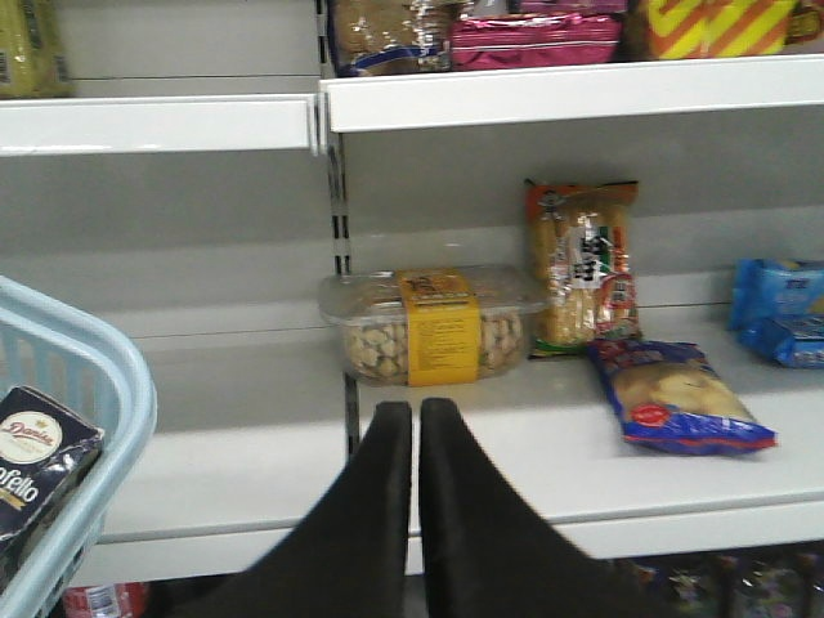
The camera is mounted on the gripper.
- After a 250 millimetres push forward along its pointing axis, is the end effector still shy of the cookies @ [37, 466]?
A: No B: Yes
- A
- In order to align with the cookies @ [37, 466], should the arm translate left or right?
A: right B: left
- B
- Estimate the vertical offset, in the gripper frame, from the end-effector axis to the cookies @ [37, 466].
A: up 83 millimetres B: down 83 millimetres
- B
